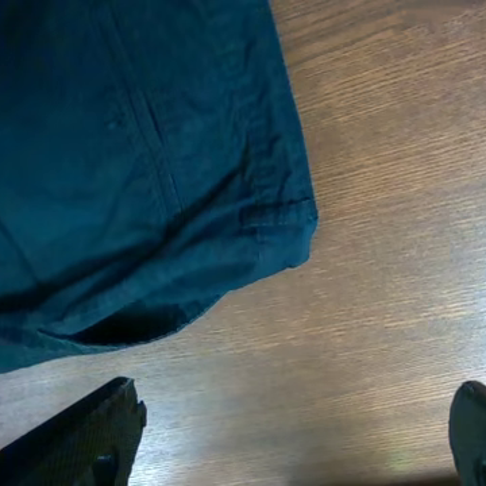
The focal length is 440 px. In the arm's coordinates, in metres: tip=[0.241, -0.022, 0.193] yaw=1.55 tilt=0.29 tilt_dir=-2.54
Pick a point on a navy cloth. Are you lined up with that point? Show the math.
Navy cloth: pixel (89, 191)
Going straight down, the gripper lands at: (349, 236)
Gap right in the picture ~ -0.179 m
Gap up in the picture ~ 0.027 m
Picture right, in the arm's axes = (cos(yaw), sin(yaw)) = (cos(1.55), sin(1.55)) = (0.021, 1.000)
Picture up, in the arm's axes = (-sin(yaw), cos(yaw)) = (-1.000, 0.021)
Move = gap right * picture right + gap up * picture up = -0.179 * (0.021, 1.000) + 0.027 * (-1.000, 0.021) = (-0.031, -0.178) m
Goal = tip + move = (0.241, -0.022) + (-0.031, -0.178) = (0.210, -0.200) m
Length of the move = sqrt((-0.031)**2 + (-0.178)**2) = 0.181 m
Lined up (within 0.02 m)? 0.181 >= 0.02, so no
